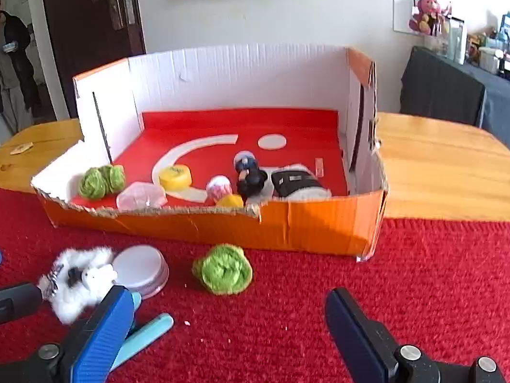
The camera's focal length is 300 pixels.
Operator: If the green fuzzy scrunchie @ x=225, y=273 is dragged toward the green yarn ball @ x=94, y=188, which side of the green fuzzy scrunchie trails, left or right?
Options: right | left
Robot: right
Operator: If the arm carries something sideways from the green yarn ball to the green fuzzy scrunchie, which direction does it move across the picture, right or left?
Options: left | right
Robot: right
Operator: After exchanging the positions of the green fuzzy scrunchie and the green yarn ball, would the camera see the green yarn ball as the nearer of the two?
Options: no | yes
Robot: yes
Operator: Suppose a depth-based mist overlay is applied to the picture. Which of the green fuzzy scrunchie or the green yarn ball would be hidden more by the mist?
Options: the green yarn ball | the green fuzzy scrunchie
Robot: the green yarn ball
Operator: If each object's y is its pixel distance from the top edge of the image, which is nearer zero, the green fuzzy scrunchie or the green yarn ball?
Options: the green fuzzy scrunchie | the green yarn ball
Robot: the green yarn ball
